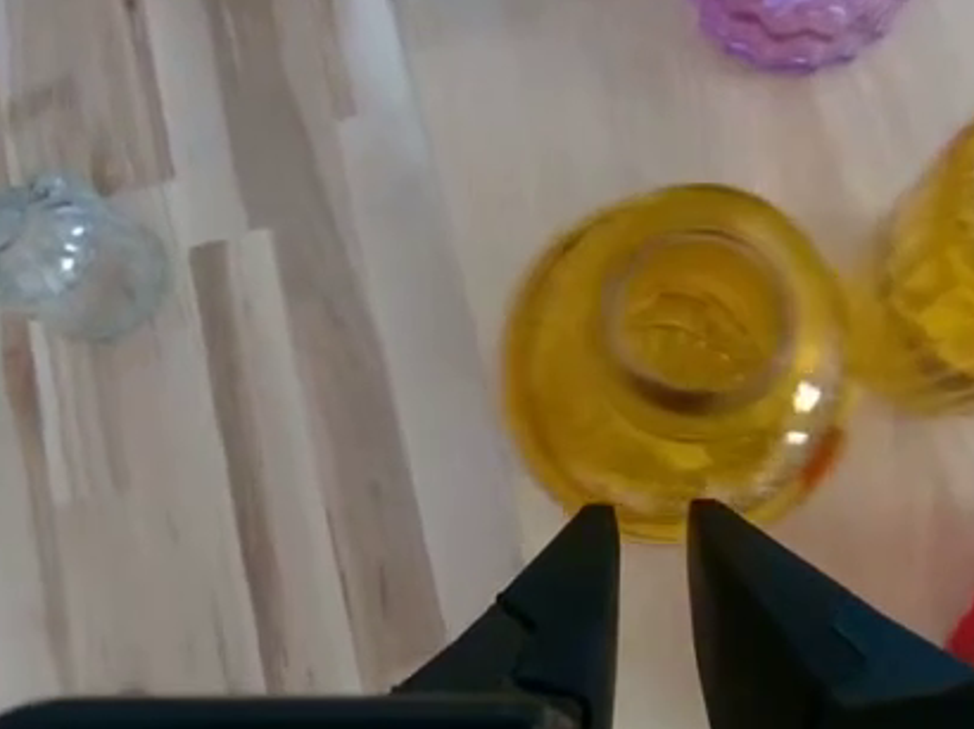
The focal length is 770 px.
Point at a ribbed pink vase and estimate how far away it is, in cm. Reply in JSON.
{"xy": [792, 22], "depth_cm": 21.3}
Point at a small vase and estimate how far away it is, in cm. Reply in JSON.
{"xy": [70, 260], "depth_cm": 34.6}
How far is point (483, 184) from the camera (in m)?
0.24
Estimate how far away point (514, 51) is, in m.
0.24
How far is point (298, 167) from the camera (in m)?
0.40
